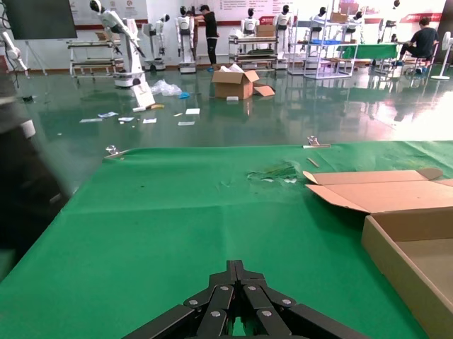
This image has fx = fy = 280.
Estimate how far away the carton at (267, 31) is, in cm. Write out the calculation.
Real span: about 32.0 cm
Endpoints: (257, 31), (275, 31)
Span in pixels = 275 - 257 = 18 px
Distance = focal length * real span / span in pixels = 280 * 32.0 / 18 = 497.8 cm
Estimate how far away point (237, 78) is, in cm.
368.2
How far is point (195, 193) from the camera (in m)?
0.55
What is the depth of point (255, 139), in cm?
262.0
